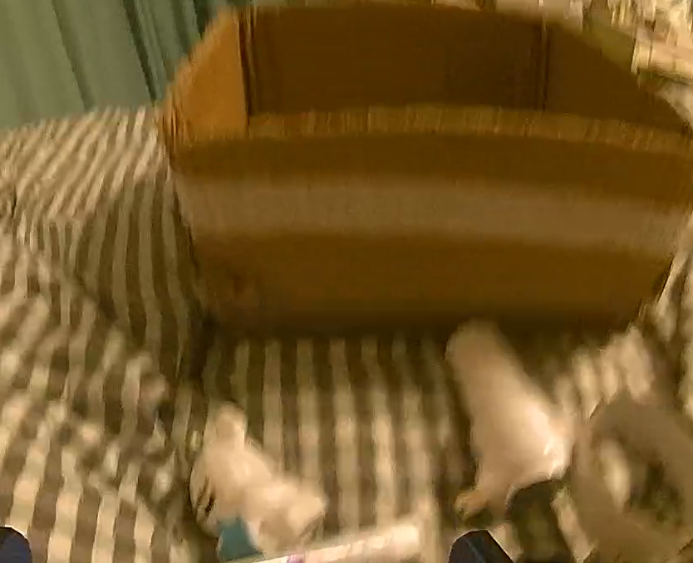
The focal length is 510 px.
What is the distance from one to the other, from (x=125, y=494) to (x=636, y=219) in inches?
11.53

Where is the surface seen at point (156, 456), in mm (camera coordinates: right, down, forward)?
(-92, 85, 227)

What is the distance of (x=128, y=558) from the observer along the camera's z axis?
0.168 metres

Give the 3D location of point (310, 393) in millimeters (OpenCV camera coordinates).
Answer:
(-18, 58, 261)

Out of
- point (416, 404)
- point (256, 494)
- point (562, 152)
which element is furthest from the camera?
point (416, 404)

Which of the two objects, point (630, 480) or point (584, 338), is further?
point (584, 338)

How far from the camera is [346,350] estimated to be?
0.947ft

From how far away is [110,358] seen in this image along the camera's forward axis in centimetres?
22.2

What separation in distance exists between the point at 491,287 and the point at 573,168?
79 mm

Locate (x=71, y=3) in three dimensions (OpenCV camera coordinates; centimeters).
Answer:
(-78.8, -94.5, 129.4)

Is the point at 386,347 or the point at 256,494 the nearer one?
the point at 256,494

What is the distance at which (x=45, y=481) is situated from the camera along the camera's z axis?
0.546 ft

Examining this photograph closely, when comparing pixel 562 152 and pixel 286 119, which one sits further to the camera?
pixel 286 119

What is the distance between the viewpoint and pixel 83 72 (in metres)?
1.397

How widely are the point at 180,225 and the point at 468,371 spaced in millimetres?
230

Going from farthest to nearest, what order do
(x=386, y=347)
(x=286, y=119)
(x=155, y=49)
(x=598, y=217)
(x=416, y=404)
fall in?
(x=155, y=49)
(x=286, y=119)
(x=386, y=347)
(x=416, y=404)
(x=598, y=217)

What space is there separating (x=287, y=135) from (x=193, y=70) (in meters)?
0.101

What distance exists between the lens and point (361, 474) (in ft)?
0.750

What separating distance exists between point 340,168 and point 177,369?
0.136m

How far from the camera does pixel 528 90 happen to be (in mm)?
408

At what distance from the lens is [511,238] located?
0.790 feet

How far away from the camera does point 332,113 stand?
0.424 meters

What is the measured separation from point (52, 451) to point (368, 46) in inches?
14.42
